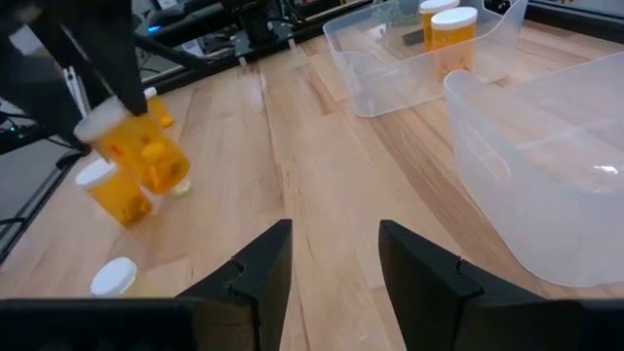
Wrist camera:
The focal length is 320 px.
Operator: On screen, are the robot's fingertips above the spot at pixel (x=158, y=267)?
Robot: yes
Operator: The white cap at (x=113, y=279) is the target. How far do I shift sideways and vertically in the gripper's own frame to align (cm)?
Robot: 13.2 cm to the left / 7.1 cm down
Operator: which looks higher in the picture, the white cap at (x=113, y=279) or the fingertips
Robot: the fingertips
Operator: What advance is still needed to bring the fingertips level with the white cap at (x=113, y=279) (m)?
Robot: 0.063 m
